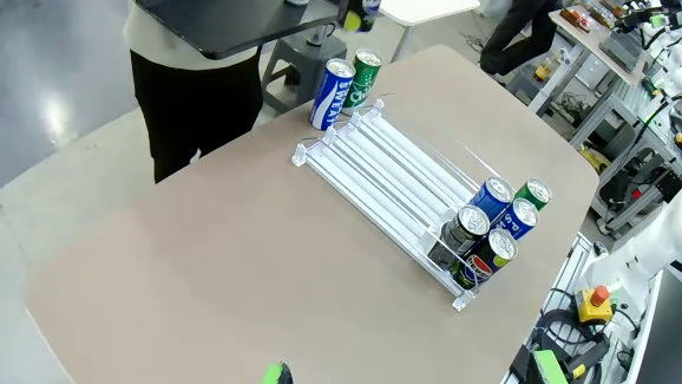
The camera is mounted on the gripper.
The dark can at (467, 227) width (cm)?
Answer:
5.3 centimeters
How much distance separates the camera from the tray at (227, 12) (cm)?
Answer:
66.7 centimeters
Of the two, the green can at (368, 62) and the dark can at (467, 227), which one is farther back?
Answer:
the green can
